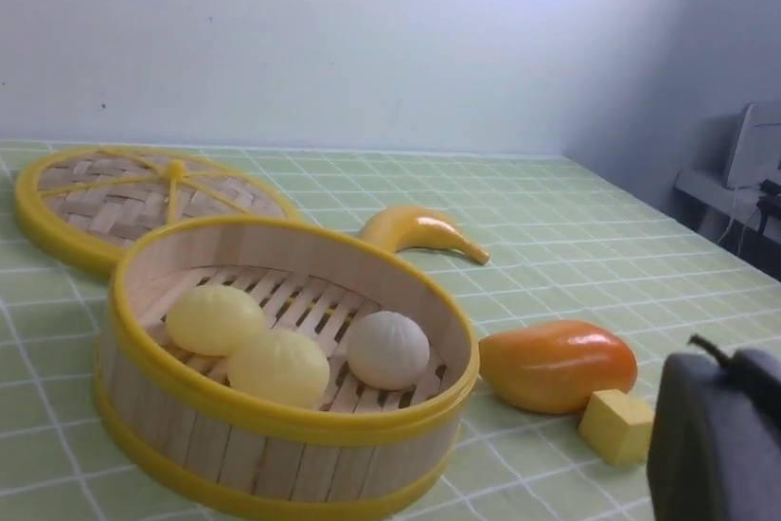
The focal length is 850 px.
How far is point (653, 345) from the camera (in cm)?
73.4
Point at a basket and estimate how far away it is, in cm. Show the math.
Pixel: (280, 464)
Opposite edges: (104, 331), (460, 412)
Apparent size = sqrt((460 - 104)^2 + (412 - 331)^2) = 365 px
True size ≈ 19.4 cm
Distance from the camera = focal length * true size / apparent size = 850 * 19.4 / 365 = 45.2 cm
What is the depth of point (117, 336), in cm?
44.3
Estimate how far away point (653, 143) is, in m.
1.263
